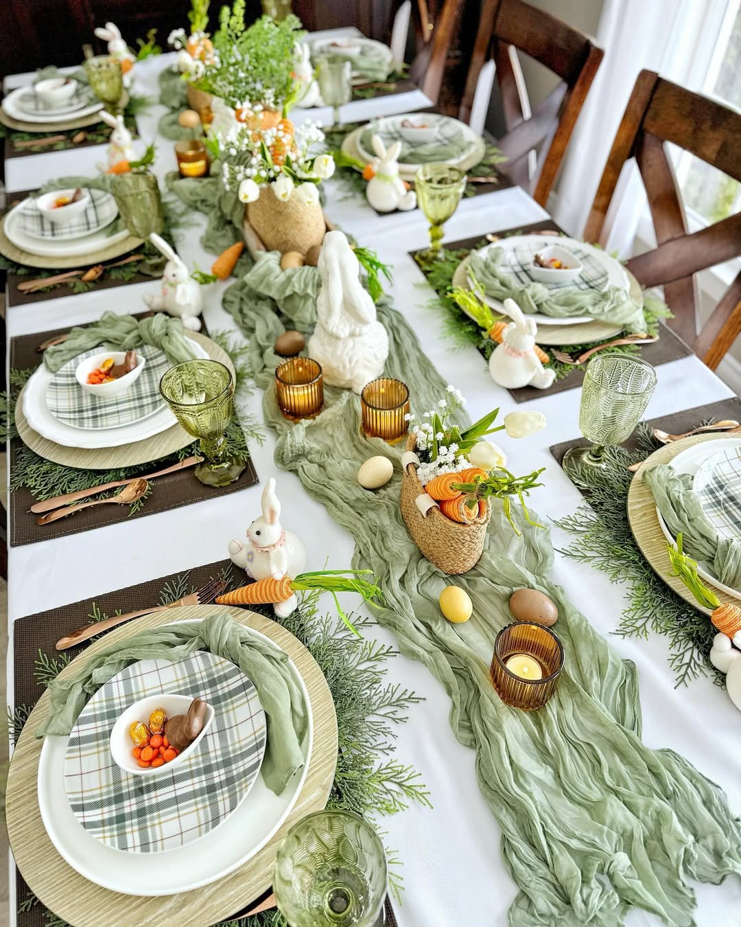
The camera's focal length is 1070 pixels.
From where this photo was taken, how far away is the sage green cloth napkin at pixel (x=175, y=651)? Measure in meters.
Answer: Approximately 1.20 m.
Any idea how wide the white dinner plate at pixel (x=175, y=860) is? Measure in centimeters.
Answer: The white dinner plate at pixel (x=175, y=860): about 28 cm.
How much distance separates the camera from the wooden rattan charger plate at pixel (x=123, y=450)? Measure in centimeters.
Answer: Around 149 cm.
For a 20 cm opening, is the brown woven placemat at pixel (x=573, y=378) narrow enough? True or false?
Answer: false
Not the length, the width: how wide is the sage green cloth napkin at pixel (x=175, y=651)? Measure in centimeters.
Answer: Looks like 28 cm.
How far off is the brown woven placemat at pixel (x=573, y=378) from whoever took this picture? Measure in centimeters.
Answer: 161 cm from the camera.
